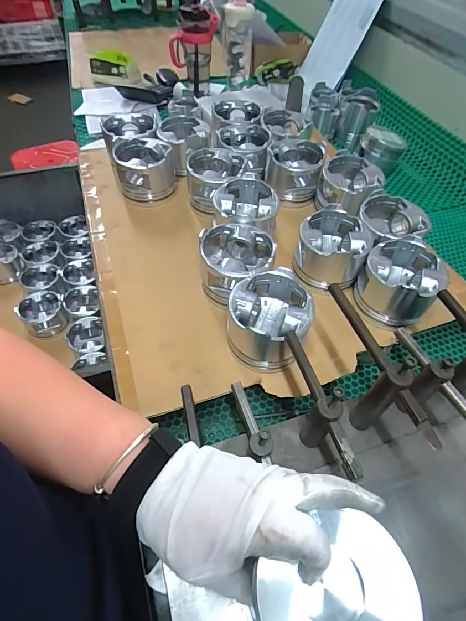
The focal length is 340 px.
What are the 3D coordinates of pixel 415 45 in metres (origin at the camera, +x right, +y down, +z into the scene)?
(0.538, -0.781, 1.015)

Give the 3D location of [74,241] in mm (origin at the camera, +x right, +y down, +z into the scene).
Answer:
(-494, -216, 1072)

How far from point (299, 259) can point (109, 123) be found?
1.574ft

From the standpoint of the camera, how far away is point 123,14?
1709mm

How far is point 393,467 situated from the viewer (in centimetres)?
34.8

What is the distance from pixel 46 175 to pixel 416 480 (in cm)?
122.6

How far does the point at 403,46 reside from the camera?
1043mm

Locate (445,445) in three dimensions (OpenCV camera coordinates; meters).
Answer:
(0.227, 0.144, 0.367)

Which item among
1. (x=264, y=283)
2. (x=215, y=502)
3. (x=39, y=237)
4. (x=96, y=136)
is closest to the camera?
(x=215, y=502)

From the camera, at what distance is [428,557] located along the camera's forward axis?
302mm

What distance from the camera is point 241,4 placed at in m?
1.026

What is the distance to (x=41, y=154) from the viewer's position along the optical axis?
1.568m

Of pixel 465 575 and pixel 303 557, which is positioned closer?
pixel 303 557

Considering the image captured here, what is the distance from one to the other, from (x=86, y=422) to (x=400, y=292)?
38.3 cm

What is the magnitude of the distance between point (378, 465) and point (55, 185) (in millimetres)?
1183

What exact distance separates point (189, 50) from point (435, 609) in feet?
4.405

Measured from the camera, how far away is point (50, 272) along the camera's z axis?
984 millimetres

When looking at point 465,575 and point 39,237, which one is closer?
point 465,575

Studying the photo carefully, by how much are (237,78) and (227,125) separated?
656 millimetres

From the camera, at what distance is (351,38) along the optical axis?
108.8cm

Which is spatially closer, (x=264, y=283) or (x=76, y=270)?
(x=264, y=283)

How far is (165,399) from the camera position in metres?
0.405

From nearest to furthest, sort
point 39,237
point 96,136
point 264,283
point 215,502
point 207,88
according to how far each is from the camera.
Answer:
1. point 215,502
2. point 264,283
3. point 96,136
4. point 39,237
5. point 207,88
